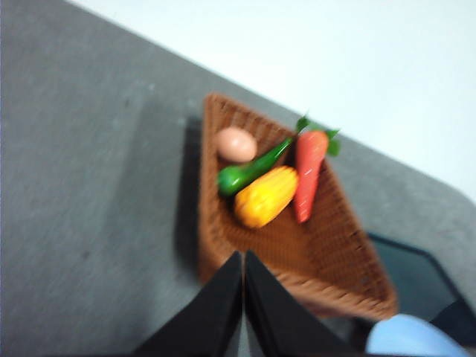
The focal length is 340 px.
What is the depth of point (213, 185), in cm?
29.4
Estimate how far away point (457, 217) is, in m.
0.846
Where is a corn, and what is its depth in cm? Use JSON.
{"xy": [260, 201], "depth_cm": 33.1}
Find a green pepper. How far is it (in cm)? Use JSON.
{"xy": [235, 178], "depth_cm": 35.9}
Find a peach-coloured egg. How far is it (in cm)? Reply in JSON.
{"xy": [236, 146], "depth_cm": 42.2}
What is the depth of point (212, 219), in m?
0.258
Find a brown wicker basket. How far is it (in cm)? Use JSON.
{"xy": [323, 258], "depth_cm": 37.2}
